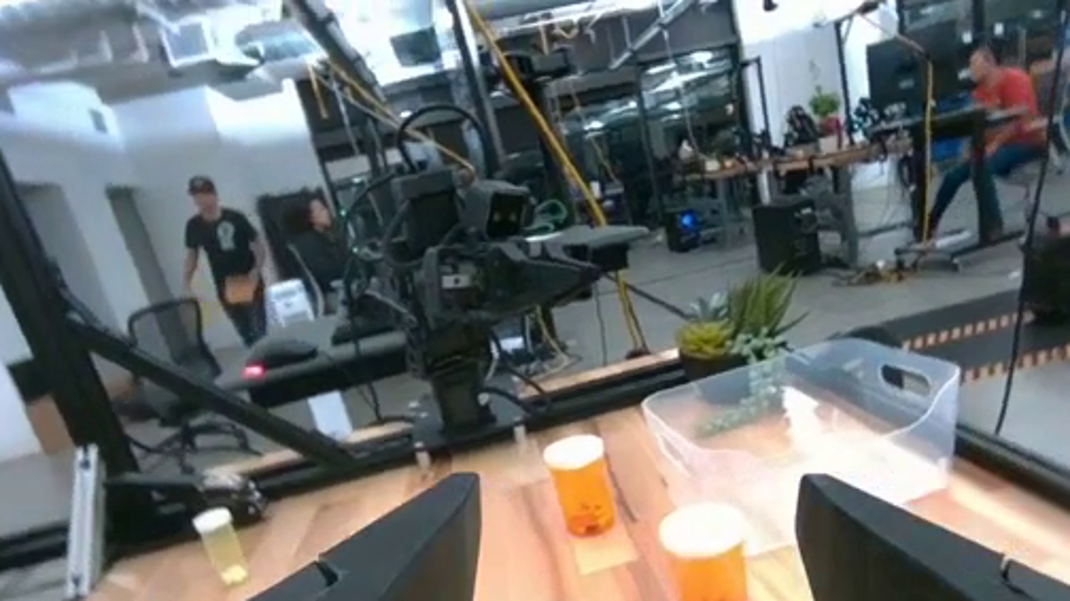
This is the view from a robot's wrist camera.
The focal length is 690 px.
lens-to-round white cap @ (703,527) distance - 38 cm
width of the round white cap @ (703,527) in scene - 5 cm
